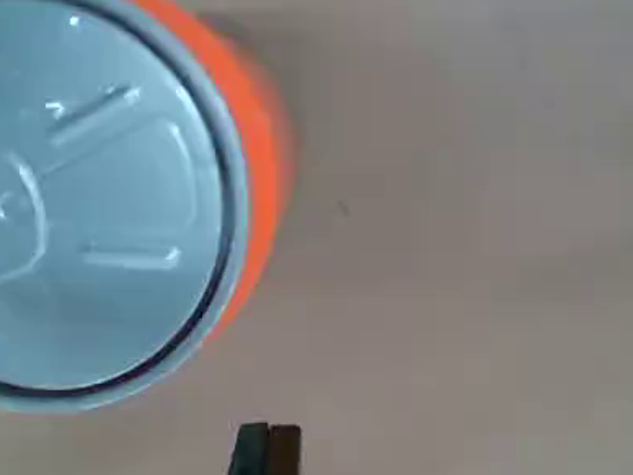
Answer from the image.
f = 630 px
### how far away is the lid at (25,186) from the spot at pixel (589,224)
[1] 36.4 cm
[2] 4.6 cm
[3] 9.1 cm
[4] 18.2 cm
[1] 36.4 cm

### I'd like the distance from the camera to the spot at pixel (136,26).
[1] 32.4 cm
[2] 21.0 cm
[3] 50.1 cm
[2] 21.0 cm

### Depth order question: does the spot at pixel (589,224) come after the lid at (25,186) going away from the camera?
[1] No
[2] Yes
[2] Yes

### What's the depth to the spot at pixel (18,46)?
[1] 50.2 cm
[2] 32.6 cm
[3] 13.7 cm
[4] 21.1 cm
[4] 21.1 cm

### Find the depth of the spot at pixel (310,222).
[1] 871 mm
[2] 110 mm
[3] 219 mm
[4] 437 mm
[4] 437 mm

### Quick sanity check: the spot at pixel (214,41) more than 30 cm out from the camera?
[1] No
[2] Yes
[1] No

